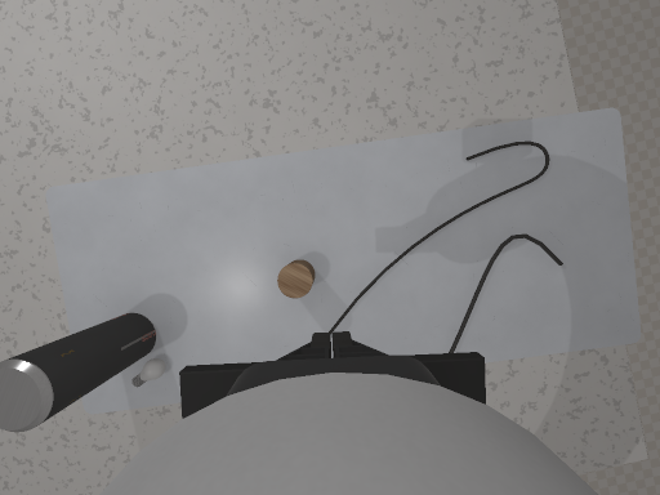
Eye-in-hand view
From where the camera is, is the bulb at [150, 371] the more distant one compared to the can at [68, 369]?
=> Yes.
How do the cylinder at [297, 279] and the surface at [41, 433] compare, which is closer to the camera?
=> The cylinder at [297, 279].
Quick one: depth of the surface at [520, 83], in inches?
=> 12.9 in.
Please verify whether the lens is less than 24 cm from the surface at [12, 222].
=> No.
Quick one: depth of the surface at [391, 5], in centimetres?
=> 32.4 cm.
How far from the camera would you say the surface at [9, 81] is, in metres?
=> 0.330 m.
